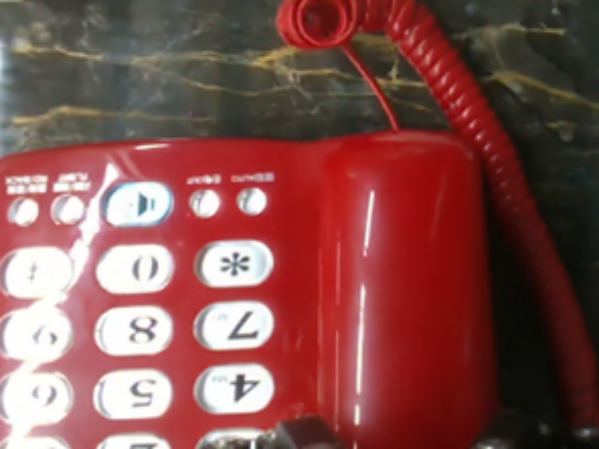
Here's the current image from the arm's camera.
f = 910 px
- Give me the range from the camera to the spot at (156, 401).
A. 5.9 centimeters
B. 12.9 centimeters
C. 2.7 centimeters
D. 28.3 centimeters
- D
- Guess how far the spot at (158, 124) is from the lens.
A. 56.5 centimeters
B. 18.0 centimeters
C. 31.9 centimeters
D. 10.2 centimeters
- C
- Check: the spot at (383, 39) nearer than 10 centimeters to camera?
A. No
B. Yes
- A
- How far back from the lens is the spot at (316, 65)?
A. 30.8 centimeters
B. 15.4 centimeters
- A
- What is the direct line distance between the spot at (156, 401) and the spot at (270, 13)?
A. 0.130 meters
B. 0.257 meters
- A
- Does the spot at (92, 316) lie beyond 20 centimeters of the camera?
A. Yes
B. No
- A
